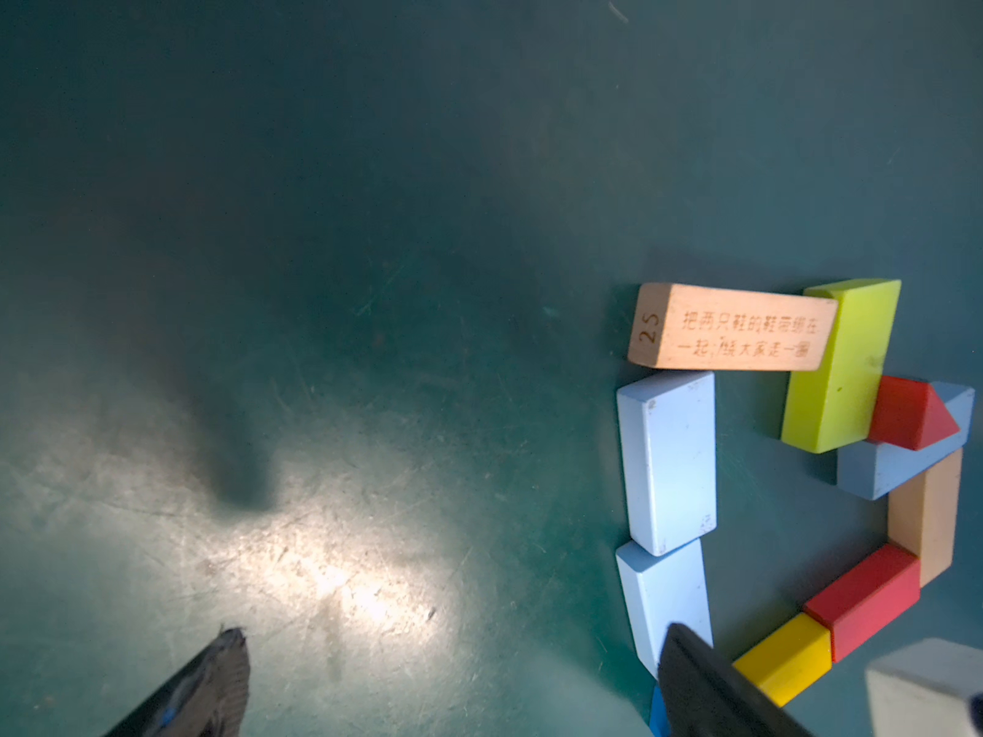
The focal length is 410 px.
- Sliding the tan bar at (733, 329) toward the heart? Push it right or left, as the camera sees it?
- right
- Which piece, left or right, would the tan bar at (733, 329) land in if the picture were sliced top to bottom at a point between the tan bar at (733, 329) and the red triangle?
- left
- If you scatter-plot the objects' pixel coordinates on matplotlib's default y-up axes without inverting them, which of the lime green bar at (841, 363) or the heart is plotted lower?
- the lime green bar
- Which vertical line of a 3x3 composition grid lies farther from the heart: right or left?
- left
